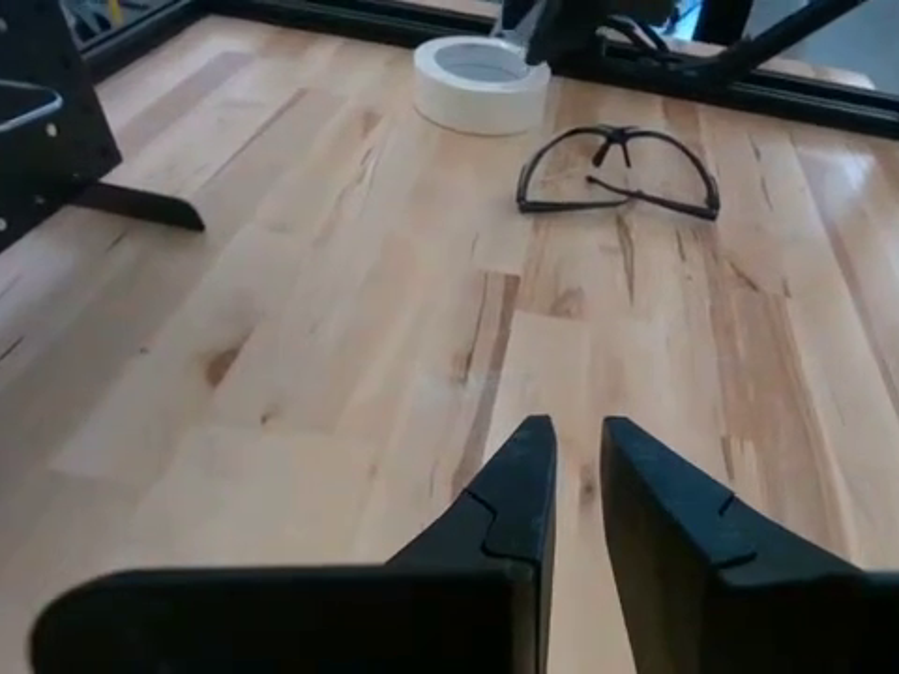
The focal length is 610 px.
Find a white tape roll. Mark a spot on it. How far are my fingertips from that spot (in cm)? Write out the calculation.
Where the fingertips would meet: pixel (593, 449), depth ≈ 11.0 cm
White tape roll: pixel (480, 90), depth ≈ 47.5 cm
Forward = object depth − fingertip depth = 47.5 − 11.0 = 36.5 cm
Right of the fingertips ≈ -5.4 cm
Down from the fingertips ≈ -21.7 cm
Straight-line distance = √(forward² + right² + down²) = √(36.5² + (-5.4)² + (-21.7)²) = 42.8 cm
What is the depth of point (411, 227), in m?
0.398
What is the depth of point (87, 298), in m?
0.316
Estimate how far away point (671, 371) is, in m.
0.339
